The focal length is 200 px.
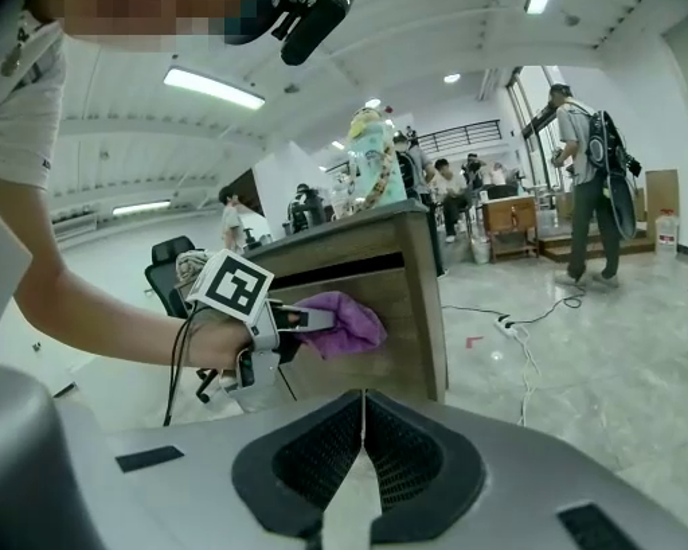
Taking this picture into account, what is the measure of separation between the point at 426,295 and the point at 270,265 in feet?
0.95

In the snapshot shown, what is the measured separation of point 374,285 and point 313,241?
0.398 ft

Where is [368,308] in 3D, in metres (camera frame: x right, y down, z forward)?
(0.040, 0.054, 0.320)

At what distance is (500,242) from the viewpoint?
6.988 ft

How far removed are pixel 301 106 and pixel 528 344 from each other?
3807mm

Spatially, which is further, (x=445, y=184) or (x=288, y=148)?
(x=288, y=148)

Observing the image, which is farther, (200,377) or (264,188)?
(264,188)

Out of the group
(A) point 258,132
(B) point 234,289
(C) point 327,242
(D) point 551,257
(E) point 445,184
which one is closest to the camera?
(B) point 234,289

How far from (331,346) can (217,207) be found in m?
6.35

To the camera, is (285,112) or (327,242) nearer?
(327,242)

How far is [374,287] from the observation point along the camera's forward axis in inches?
12.19

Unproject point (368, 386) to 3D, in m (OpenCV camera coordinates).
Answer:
(0.048, 0.229, 0.379)

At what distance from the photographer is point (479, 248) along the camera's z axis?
224.0cm

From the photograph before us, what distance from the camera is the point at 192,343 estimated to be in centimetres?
19.5

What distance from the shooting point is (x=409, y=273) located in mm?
278

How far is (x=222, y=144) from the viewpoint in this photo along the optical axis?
2913 mm

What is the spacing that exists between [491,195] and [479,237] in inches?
22.76

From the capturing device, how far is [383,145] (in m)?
0.33

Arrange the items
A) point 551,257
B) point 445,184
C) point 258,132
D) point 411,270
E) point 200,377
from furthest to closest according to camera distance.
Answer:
point 258,132 → point 445,184 → point 551,257 → point 200,377 → point 411,270

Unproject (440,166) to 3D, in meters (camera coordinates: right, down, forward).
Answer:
(1.300, -1.542, 2.492)

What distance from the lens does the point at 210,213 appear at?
16.611 ft

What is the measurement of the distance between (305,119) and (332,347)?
12.401ft

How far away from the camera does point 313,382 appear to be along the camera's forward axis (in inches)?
17.79
